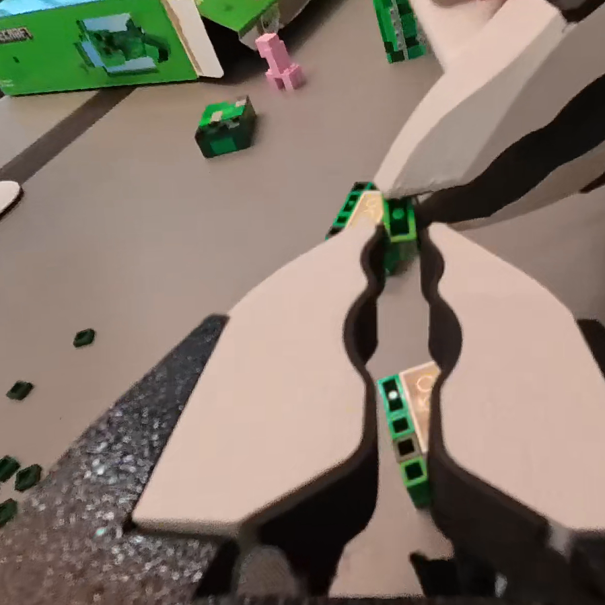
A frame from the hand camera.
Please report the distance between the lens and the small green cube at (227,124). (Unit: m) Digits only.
0.373
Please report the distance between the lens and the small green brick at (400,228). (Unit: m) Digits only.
0.136
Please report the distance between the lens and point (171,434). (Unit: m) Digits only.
0.079
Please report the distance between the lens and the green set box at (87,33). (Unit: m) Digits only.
0.506
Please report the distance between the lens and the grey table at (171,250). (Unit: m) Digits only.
0.322
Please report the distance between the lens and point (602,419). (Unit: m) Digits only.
0.071
